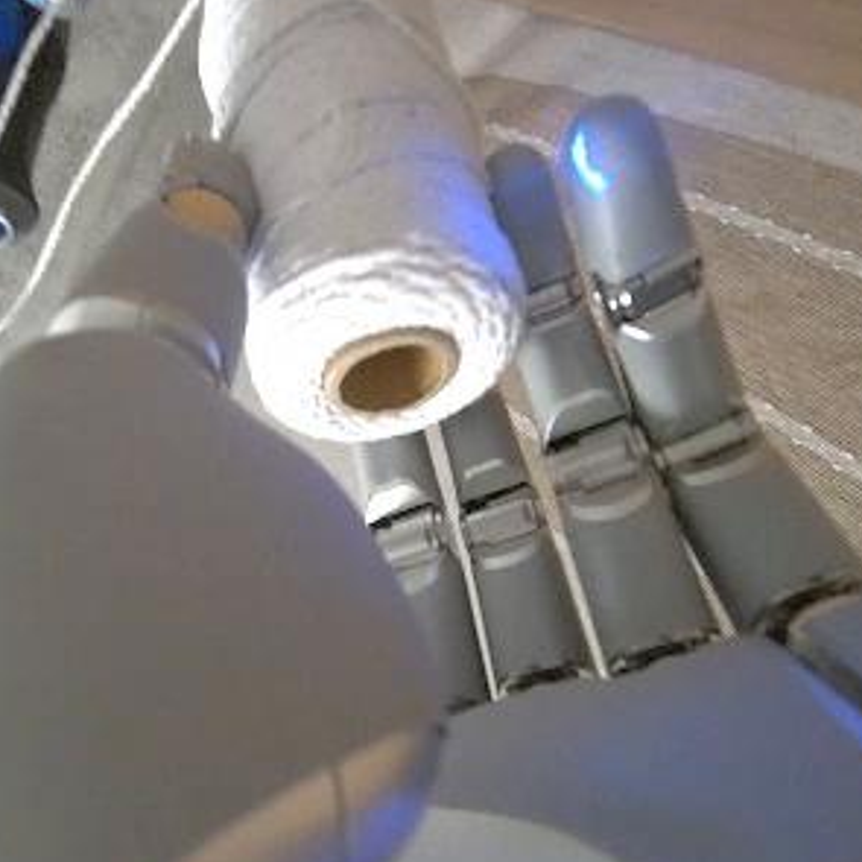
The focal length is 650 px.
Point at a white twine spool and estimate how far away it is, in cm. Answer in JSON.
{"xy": [360, 217], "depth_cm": 10.4}
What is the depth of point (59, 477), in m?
0.056
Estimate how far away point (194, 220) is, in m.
0.099
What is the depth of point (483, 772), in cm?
6.4
